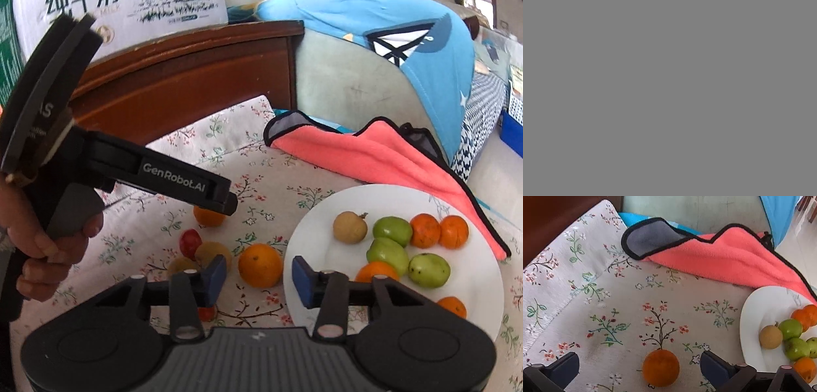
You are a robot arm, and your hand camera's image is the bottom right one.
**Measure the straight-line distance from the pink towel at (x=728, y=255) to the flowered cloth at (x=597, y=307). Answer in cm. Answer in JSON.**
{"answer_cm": 18.1}

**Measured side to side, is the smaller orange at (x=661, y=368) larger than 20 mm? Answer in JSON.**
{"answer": true}

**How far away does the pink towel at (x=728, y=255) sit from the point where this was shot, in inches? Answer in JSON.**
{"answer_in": 9.8}

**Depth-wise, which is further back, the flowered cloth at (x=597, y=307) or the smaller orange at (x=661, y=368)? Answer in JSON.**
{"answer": "flowered cloth"}

